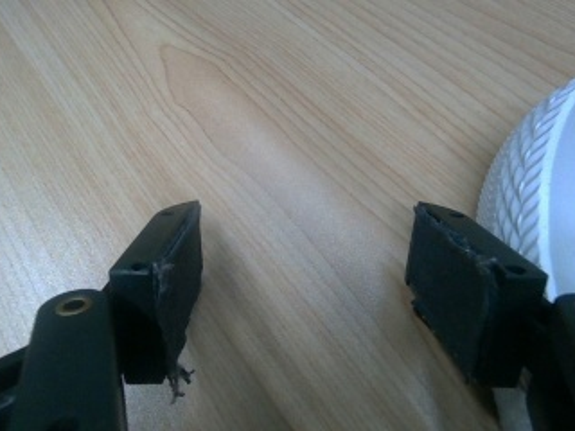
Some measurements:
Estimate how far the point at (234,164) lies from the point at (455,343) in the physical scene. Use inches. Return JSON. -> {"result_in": 3.3}
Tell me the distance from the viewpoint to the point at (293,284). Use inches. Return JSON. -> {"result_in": 4.3}
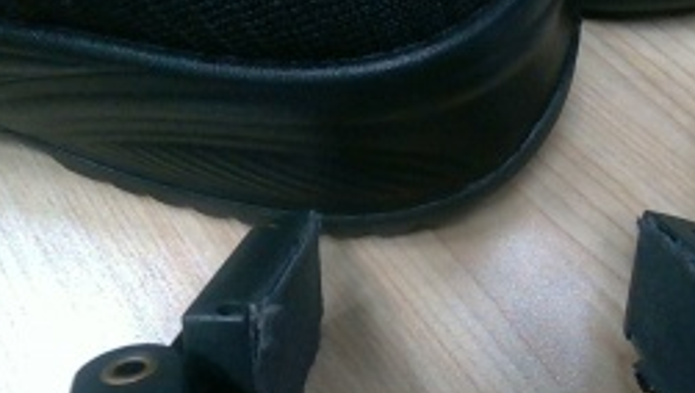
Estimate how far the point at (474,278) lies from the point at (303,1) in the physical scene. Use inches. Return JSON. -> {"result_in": 2.3}
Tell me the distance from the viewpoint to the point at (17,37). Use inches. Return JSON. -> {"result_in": 3.9}
